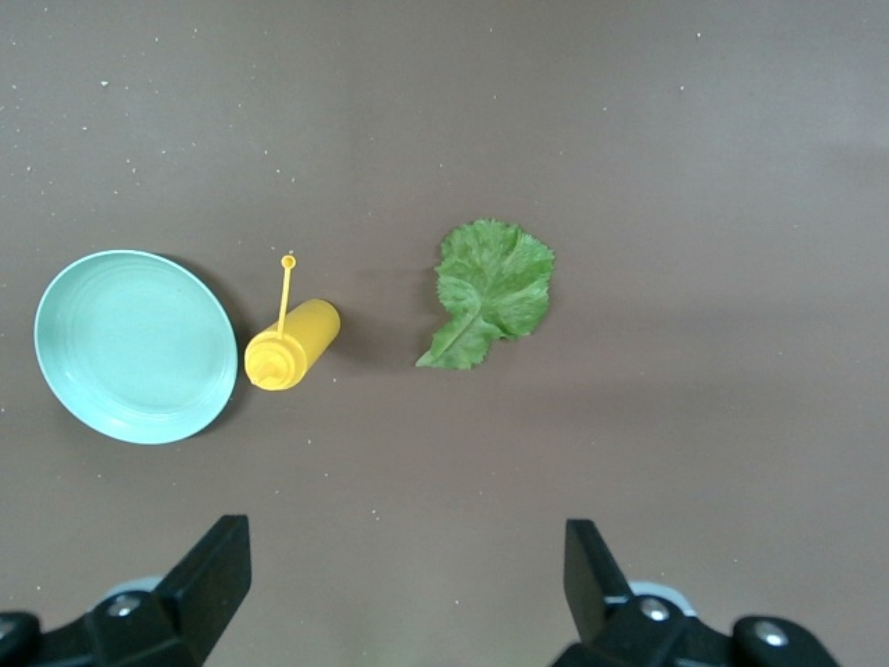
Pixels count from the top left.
Where would the green lettuce leaf be in the camera's coordinate system (x right, y down, z forward)? Give x, y, z in centimeters.
Answer: [4.6, -6.4, 52.4]
What are the camera-frame x, y, z coordinates of the yellow squeeze bottle, in centimeters? The axes are x right, y down, z forward.
Answer: [-12.3, 1.3, 39.9]
